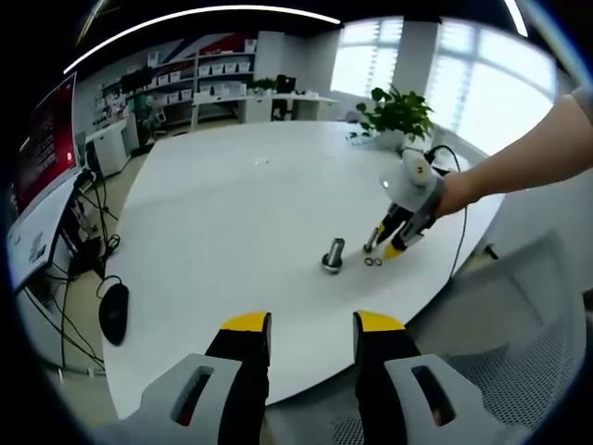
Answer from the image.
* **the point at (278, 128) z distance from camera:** 95.2cm
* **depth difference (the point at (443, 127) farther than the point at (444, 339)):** 162.5cm
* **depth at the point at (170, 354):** 17.9cm
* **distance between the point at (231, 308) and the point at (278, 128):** 94.7cm
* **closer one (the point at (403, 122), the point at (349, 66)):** The point at (403, 122)
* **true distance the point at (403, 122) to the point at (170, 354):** 114.0cm
